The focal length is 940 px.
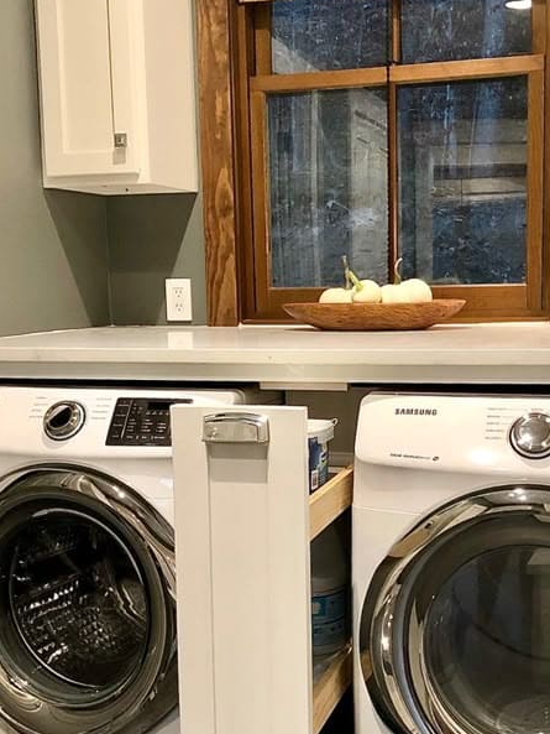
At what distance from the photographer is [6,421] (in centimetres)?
189

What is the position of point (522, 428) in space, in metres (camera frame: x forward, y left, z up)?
(1.56, -0.42, -0.10)

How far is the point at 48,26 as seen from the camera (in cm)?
236

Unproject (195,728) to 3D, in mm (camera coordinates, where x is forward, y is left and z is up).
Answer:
(1540, 130, -595)

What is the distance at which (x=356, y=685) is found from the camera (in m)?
1.68

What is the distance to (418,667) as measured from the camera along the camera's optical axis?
165 cm

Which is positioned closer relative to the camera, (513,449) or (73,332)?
(513,449)

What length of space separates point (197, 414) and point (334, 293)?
2.79 ft

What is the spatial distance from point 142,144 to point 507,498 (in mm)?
1312

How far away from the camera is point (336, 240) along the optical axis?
8.64ft

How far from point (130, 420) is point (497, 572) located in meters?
0.75

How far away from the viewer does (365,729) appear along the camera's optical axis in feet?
5.51

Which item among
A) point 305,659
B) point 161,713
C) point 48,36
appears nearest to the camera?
point 305,659

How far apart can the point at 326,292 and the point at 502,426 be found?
80 cm

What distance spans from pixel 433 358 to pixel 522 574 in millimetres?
424

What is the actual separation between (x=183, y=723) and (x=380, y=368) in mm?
698

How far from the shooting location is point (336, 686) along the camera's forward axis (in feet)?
5.55

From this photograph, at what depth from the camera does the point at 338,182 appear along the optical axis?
2632 mm

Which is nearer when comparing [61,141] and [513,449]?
[513,449]

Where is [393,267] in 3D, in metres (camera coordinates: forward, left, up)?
(2.56, -0.33, 0.27)

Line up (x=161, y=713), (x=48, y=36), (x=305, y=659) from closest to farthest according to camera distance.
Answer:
(x=305, y=659)
(x=161, y=713)
(x=48, y=36)

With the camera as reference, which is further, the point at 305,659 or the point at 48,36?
the point at 48,36

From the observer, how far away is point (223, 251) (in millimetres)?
2604
